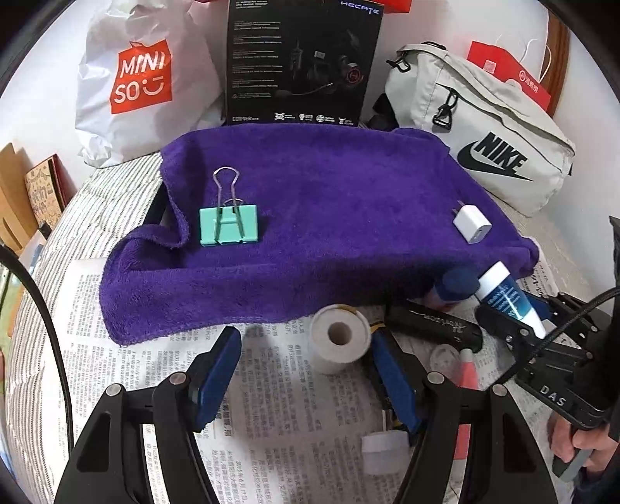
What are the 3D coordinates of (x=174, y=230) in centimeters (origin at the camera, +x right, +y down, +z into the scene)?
(-9.2, -2.7, 14.6)

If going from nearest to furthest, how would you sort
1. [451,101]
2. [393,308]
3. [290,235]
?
[393,308]
[290,235]
[451,101]

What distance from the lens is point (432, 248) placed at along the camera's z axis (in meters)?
0.18

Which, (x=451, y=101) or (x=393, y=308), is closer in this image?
(x=393, y=308)

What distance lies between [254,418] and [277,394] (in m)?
0.02

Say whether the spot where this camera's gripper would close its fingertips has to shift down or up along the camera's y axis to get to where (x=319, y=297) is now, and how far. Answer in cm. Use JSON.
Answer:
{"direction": "up", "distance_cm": 2.0}

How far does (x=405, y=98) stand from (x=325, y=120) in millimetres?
139

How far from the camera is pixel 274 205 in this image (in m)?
0.19

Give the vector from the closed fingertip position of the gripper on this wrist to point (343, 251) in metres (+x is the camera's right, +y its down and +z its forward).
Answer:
(0.027, -0.048, 0.039)

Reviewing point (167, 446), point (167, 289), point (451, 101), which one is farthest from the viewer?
point (451, 101)

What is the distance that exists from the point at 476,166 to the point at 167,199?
0.39 m

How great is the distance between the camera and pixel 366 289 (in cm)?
13.4

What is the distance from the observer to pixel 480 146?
0.791 feet

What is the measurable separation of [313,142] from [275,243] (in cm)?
15.4

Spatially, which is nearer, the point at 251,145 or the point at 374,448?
the point at 374,448

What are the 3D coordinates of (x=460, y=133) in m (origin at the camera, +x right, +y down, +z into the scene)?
(0.219, -0.194, 0.245)

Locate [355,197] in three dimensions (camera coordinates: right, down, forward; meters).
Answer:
(0.046, -0.066, 0.211)

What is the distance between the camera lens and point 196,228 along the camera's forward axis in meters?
0.16

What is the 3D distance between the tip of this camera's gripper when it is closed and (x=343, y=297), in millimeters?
29

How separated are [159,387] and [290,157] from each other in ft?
0.81

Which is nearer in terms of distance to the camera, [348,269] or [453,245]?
[348,269]

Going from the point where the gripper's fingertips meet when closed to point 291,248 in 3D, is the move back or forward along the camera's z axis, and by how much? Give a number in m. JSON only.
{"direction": "forward", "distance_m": 0.036}

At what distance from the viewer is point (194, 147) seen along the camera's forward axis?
20.9 cm

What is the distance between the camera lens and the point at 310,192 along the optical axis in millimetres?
208

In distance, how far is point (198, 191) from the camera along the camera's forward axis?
0.19m

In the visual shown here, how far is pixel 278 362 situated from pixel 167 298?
0.225 feet

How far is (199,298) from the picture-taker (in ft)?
0.36
